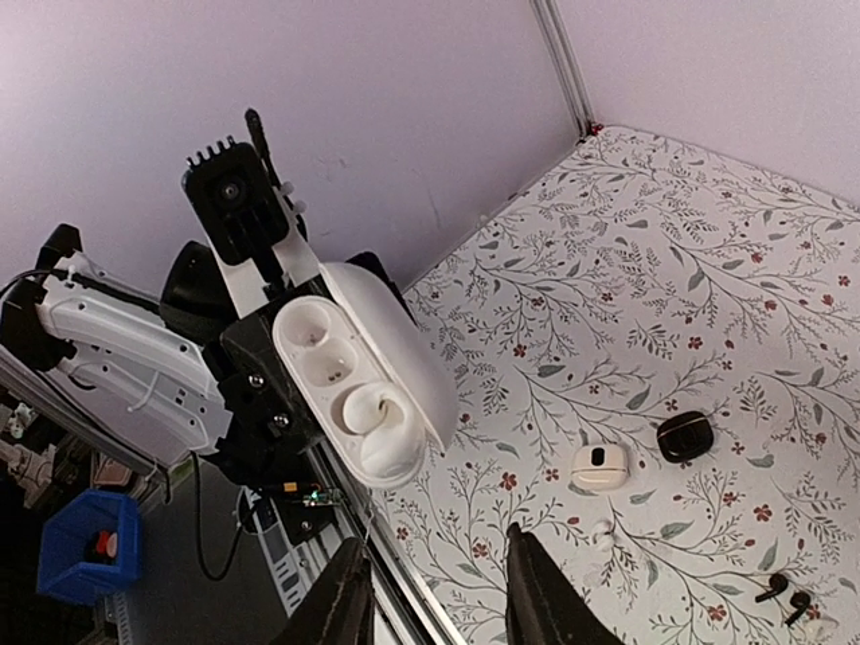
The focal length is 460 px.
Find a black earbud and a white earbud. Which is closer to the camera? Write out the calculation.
Black earbud: pixel (777, 581), depth ~ 25.8 cm
White earbud: pixel (380, 413), depth ~ 12.4 cm
Depths: 12.4 < 25.8
Closer to the camera: white earbud
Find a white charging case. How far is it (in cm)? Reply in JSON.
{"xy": [598, 464], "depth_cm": 39.1}
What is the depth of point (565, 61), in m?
0.716
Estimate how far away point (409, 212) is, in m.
0.737
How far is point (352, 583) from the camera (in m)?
0.072
